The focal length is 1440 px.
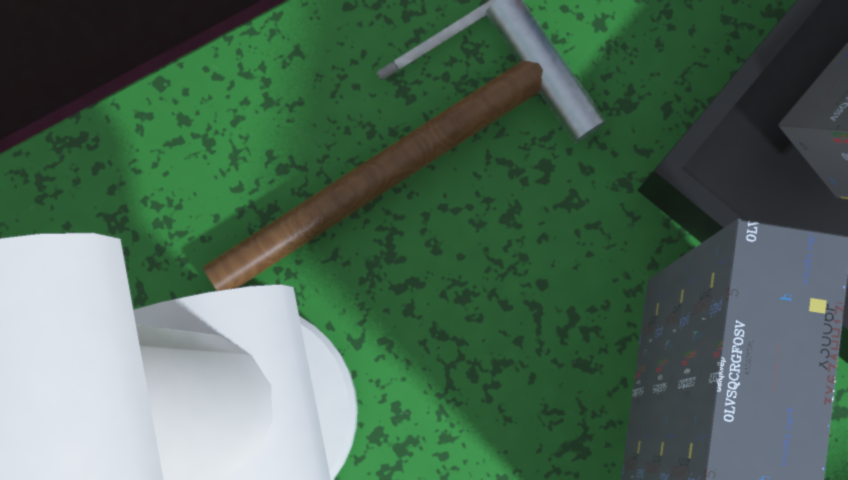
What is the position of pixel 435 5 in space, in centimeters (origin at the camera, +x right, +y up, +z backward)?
(0.8, 16.5, -101.3)

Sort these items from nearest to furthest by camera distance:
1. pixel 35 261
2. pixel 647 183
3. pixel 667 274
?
pixel 35 261 < pixel 667 274 < pixel 647 183

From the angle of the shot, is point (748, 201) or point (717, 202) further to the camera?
point (748, 201)

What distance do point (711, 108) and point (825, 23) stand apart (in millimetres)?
143

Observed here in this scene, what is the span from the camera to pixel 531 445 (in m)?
0.972

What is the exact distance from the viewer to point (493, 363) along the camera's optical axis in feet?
3.213

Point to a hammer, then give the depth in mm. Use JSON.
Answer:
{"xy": [425, 145], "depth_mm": 973}

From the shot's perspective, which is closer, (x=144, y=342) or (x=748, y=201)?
(x=144, y=342)

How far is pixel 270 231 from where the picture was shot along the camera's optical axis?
0.967 metres

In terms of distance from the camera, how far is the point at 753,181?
99.3cm

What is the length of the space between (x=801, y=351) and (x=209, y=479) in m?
0.296

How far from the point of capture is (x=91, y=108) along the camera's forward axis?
1.003 meters

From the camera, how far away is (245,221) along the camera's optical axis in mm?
992

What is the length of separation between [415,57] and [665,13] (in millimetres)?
179

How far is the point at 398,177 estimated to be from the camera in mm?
976

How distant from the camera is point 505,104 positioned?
3.217ft

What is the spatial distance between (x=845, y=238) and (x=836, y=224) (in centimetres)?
29.5

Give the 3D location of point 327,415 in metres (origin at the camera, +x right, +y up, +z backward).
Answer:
(-0.063, -0.115, -0.940)
